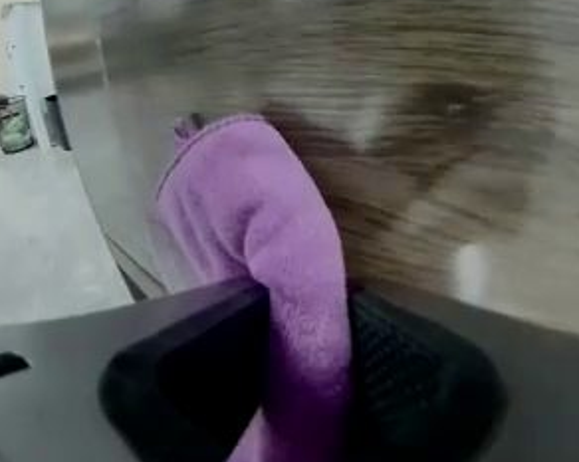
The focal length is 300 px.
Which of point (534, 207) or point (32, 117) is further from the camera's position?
point (32, 117)

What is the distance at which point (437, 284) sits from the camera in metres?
0.10

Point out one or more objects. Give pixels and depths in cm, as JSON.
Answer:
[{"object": "purple cloth", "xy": [260, 217], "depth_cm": 10.5}]

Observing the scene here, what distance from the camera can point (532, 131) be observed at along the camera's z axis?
0.06m

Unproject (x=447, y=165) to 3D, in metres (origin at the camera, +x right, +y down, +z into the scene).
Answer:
(0.043, -0.016, 0.074)

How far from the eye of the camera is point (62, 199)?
1.01 metres

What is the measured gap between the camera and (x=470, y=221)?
80 mm

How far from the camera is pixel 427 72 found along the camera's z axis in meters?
0.06

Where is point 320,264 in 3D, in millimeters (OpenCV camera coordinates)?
(10, 11, 99)

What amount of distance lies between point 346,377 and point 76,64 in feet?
1.36

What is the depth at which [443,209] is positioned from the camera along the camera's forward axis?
0.08m

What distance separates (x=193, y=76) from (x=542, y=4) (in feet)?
0.39

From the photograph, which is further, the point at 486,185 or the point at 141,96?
the point at 141,96

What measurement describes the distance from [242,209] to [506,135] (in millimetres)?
86

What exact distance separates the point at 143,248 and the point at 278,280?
1.167ft

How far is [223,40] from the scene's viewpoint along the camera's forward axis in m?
0.09

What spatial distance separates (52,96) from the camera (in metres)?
1.23
